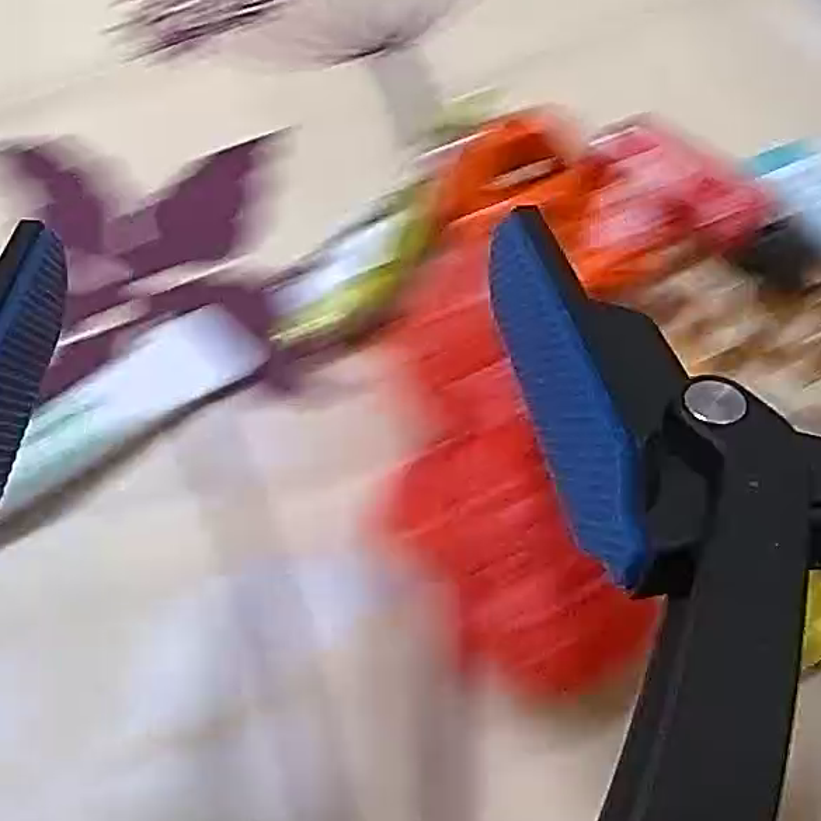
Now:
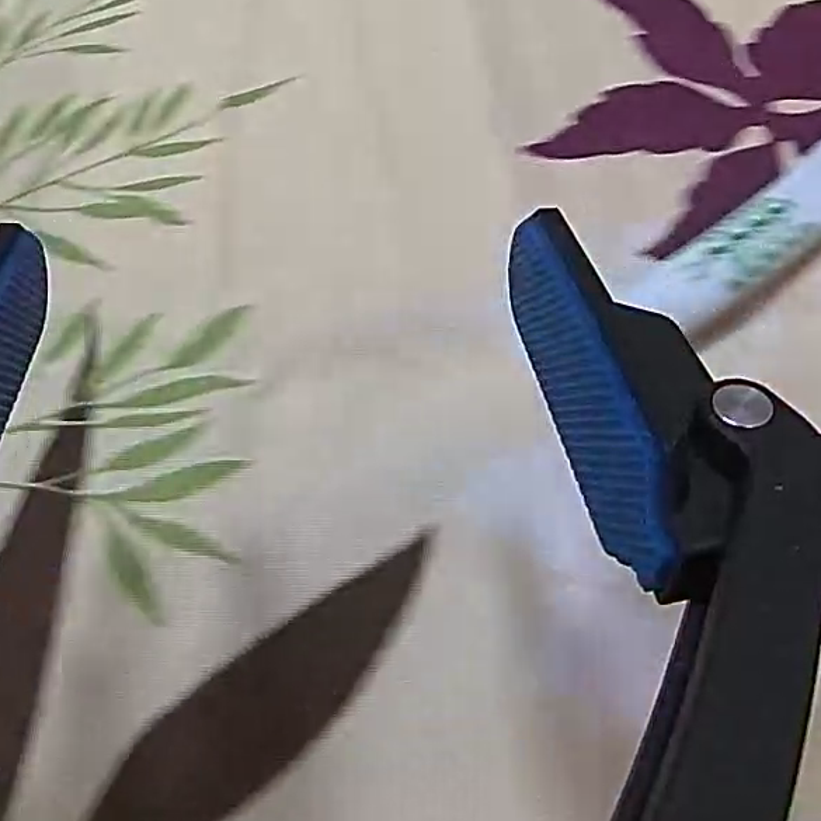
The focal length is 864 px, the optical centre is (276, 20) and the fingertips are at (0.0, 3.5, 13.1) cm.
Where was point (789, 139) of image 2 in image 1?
[144, 320]
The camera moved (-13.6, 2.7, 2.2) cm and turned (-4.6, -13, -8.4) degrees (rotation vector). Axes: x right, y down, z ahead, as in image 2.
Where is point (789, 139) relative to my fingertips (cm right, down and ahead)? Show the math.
Same point in image 1: (144, 320)
Lens distortion: too large to triangulate
Estimated depth ≈ 20.8 cm
Right of the camera ≈ 14.3 cm
Down from the camera ≈ 3.3 cm
From the fingertips = (right, down, depth) − fingertips = (14.3, 3.3, 20.8) − (0.0, 3.5, 13.1) = (14.3, -0.2, 7.7) cm
Between the fingers? no
